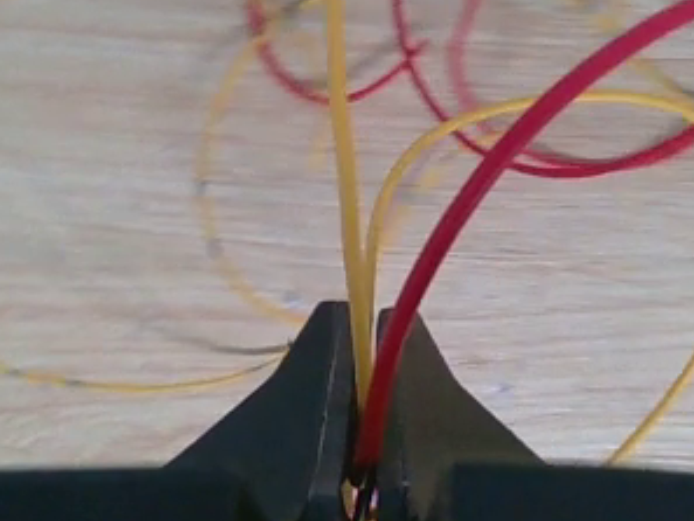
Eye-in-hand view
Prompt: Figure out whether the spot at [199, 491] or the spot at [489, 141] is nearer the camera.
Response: The spot at [199, 491]

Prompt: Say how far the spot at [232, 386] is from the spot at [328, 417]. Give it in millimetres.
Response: 145 mm

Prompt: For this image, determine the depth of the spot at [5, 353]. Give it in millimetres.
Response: 233 mm

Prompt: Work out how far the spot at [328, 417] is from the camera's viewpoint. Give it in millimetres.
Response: 95 mm

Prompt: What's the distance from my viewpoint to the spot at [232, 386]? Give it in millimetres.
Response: 236 mm

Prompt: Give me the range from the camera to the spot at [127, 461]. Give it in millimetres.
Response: 241 mm

